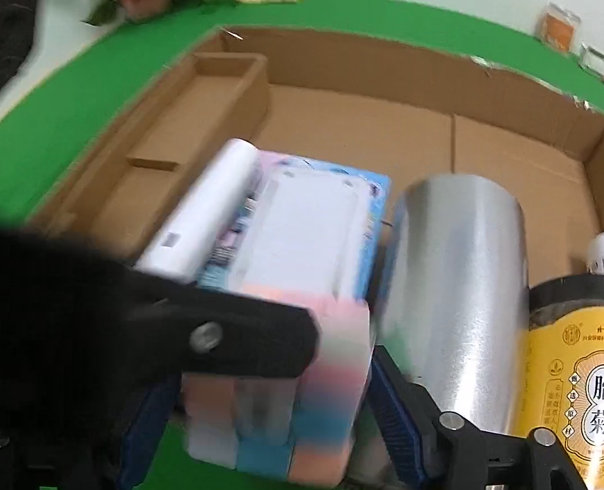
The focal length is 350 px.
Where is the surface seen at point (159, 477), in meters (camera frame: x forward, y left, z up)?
(0.185, 0.095, -0.164)

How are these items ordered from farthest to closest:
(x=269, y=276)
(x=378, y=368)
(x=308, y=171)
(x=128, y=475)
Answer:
(x=308, y=171), (x=269, y=276), (x=378, y=368), (x=128, y=475)

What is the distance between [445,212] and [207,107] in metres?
0.235

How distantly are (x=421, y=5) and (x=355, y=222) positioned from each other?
0.717 metres

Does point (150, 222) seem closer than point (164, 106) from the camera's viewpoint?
Yes

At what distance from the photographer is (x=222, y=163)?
0.220 meters

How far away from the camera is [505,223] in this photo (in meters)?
0.168

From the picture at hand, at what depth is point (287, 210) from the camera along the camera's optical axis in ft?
0.705

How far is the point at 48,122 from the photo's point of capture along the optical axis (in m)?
0.437

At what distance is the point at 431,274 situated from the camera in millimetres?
160

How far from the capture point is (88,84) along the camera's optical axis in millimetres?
493

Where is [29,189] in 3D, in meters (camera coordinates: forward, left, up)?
(0.348, 0.358, 0.077)

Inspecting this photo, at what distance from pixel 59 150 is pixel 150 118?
23.1 cm

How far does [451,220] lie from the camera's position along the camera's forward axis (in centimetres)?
17.4

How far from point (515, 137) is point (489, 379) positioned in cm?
33.1

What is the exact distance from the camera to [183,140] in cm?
27.4

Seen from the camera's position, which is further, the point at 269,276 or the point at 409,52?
the point at 409,52

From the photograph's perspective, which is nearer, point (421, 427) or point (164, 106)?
point (421, 427)

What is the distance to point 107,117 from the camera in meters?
0.414

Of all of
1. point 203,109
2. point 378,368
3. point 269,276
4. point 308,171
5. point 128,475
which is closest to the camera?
point 128,475

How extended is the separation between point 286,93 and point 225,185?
9.44 inches

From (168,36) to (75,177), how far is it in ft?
1.692

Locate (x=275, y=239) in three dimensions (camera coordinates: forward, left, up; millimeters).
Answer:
(201, 15, 3)
